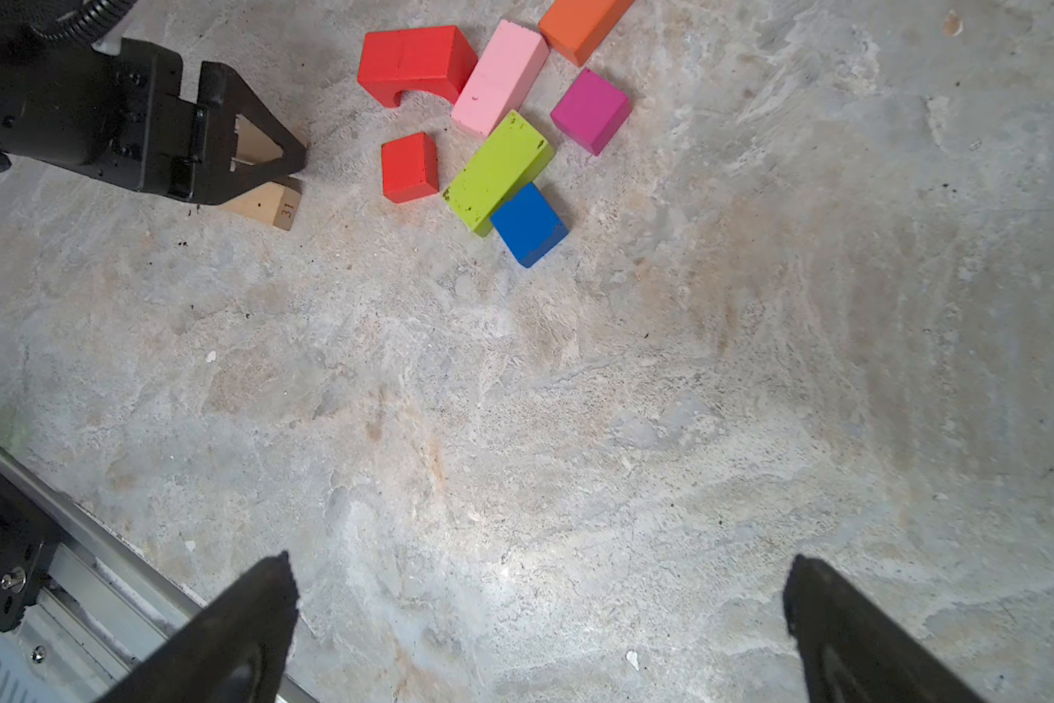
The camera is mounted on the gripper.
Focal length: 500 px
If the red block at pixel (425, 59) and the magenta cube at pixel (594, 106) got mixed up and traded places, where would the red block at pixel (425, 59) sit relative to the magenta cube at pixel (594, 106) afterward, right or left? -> Right.
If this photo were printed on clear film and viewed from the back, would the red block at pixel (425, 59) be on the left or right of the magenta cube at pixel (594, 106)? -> Right.
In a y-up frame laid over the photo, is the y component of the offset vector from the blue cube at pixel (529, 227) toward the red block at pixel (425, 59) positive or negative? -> Positive.
